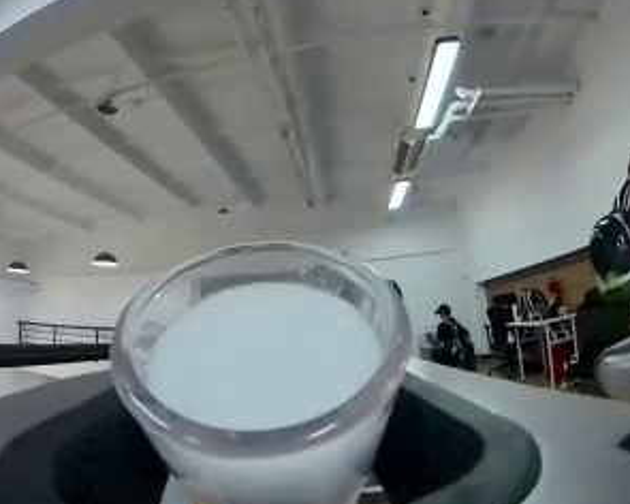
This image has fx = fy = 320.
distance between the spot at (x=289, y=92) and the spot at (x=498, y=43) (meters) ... 2.22
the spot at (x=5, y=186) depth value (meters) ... 4.21
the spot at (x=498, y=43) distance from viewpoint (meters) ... 2.64
